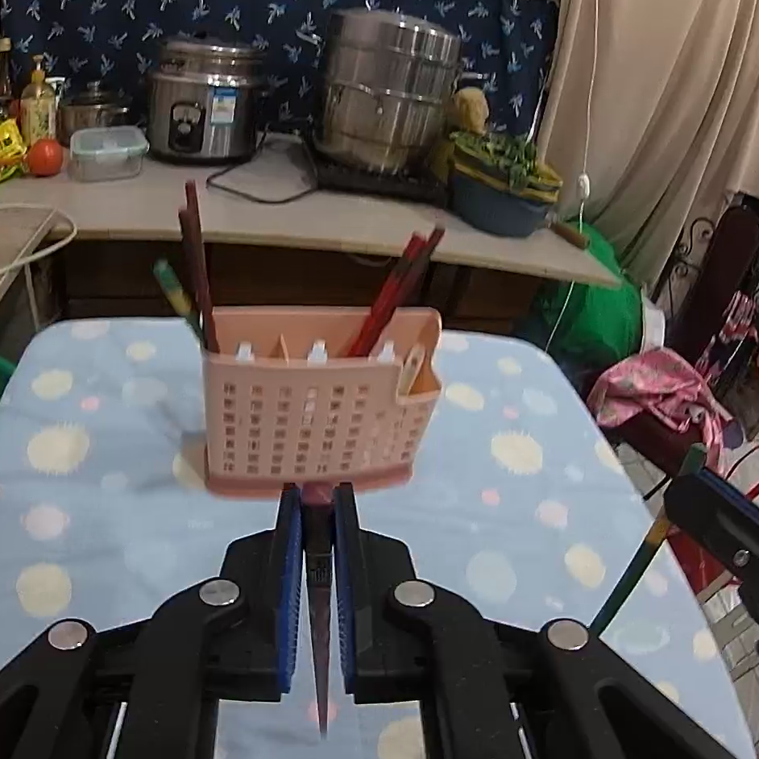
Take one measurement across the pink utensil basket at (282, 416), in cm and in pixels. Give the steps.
Real size: about 17.4 cm
Edges: (205, 401), (437, 401)
Apparent size = 437 - 205 = 232 px
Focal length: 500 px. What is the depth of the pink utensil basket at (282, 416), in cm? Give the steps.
Distance from the camera = focal length * real size / apparent size = 500 * 17.4 / 232 = 37.5 cm
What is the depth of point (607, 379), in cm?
101.0
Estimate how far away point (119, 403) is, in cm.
46.2
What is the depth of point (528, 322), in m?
1.12
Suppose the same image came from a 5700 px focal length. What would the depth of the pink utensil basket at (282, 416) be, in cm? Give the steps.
Distance from the camera = focal length * real size / apparent size = 5700 * 17.4 / 232 = 427.5 cm
